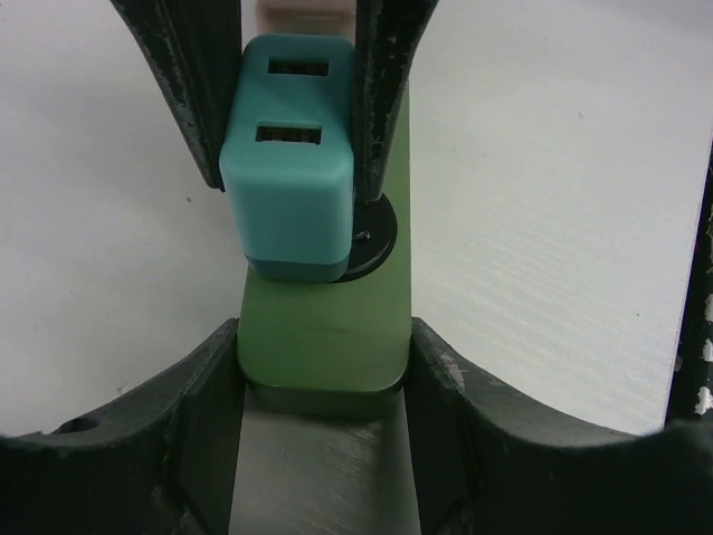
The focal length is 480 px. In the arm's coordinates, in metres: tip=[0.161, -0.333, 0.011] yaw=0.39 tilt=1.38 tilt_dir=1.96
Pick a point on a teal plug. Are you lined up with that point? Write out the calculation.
Teal plug: pixel (287, 155)
Where the gripper would land if lowered straight down: (326, 328)
Gap right in the image ≈ -0.006 m
Gap up in the image ≈ 0.006 m
Image right, in the arm's axes = (cos(yaw), sin(yaw)) = (cos(0.39), sin(0.39)) = (0.925, 0.380)
Image up, in the arm's axes = (-sin(yaw), cos(yaw)) = (-0.380, 0.925)
Move = gap right · image right + gap up · image up = -0.006 · (0.925, 0.380) + 0.006 · (-0.380, 0.925) = (-0.008, 0.003) m
Goal = tip + move = (0.161, -0.333) + (-0.008, 0.003) = (0.153, -0.330) m
Distance to move = √((-0.008)² + 0.003²) = 0.009 m
Lined up (within 0.02 m)? 0.009 < 0.02, so yes
